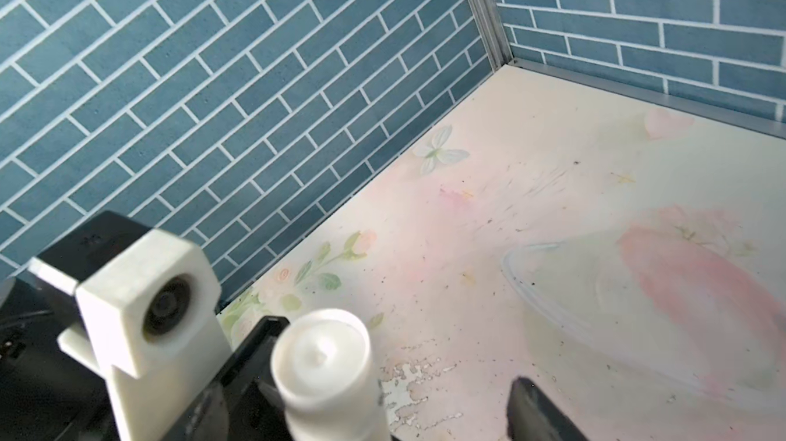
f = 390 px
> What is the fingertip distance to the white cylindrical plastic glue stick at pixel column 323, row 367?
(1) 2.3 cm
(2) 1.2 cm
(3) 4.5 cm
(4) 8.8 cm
2
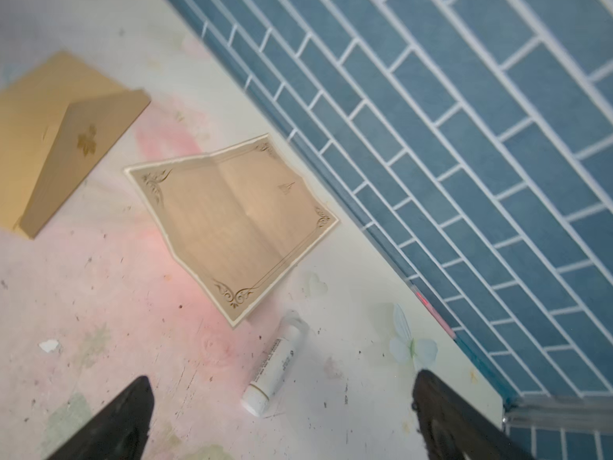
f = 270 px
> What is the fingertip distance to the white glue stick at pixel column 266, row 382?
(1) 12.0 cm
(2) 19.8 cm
2
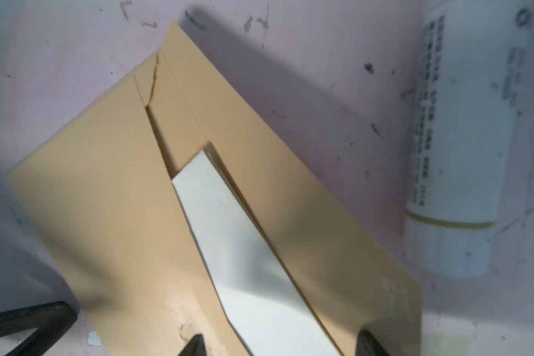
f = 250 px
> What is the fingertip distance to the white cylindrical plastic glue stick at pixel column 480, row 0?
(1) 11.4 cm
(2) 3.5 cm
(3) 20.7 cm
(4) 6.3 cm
1
